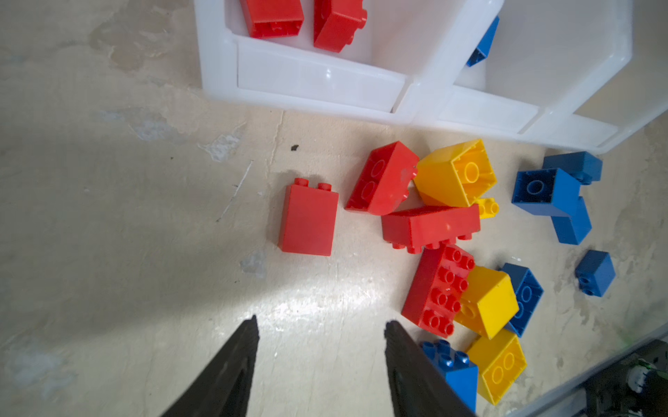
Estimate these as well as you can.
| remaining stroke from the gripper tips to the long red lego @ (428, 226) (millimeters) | 70 |
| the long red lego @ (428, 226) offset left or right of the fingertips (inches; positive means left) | -2.8 |
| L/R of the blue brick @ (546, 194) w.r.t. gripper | right |
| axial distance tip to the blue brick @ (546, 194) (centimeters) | 13.2 |
